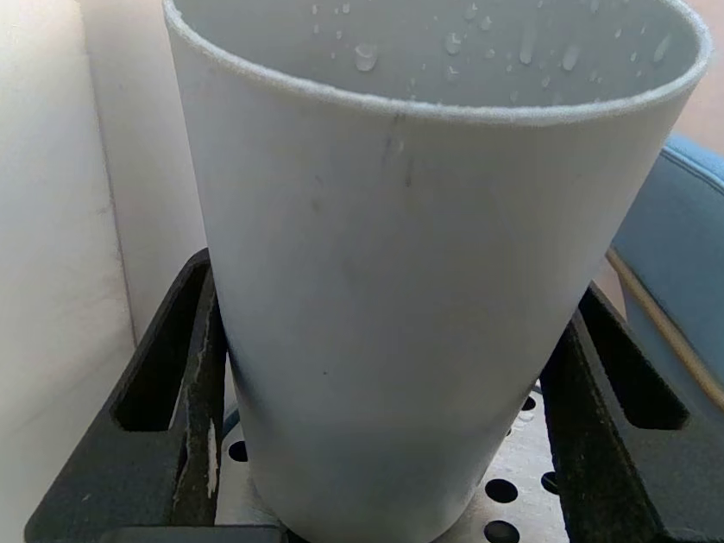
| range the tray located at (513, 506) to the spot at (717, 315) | 53.9 cm |
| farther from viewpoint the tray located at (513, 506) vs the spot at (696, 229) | The spot at (696, 229) |
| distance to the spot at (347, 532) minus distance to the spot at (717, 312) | -47.0 cm |
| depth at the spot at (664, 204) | 66.5 cm |
